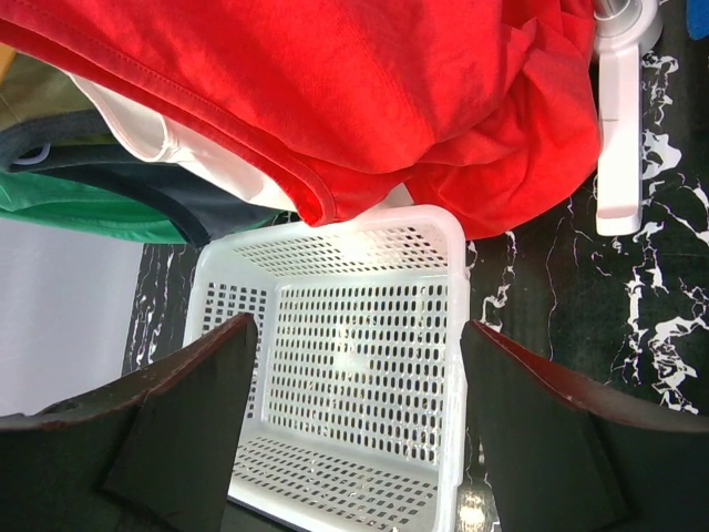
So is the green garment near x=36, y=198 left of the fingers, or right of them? left
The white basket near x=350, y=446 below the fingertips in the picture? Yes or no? Yes
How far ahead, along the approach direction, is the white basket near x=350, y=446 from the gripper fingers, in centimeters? 7.3
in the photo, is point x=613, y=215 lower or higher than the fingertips Higher
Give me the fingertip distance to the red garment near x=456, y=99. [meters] 0.198
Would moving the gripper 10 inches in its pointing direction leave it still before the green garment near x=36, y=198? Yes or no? No
